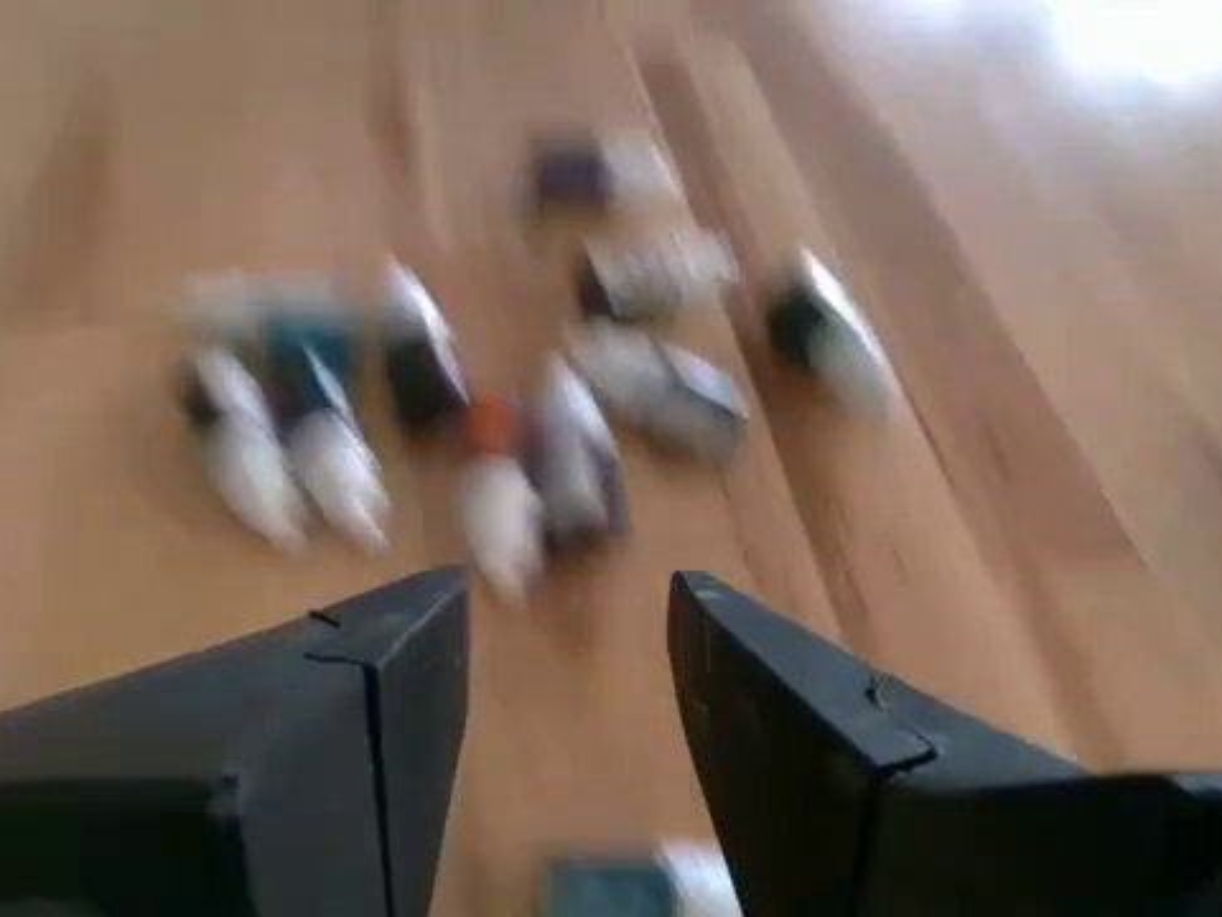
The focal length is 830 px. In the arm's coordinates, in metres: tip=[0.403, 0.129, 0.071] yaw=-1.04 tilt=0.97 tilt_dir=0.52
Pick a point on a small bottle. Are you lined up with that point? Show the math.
Small bottle: at (421, 360)
Spot straight below the gripper: (547, 771)
Error right in the picture: about -0.031 m
Error up in the picture: about 0.098 m
Picture right, in the arm's axes = (cos(yaw), sin(yaw)) = (cos(-1.04), sin(-1.04)) = (0.506, -0.862)
Picture up, in the arm's axes = (-sin(yaw), cos(yaw)) = (0.862, 0.506)
Move = error right * picture right + error up * picture up = -0.031 * (0.506, -0.862) + 0.098 * (0.862, 0.506) = (0.069, 0.076) m
New position = tip + move = (0.403, 0.129) + (0.069, 0.076) = (0.472, 0.205) m
Distance to move = sqrt(0.069^2 + 0.076^2) = 0.103 m
Lined up (within 0.02 m)? 0.103 >= 0.02, so no
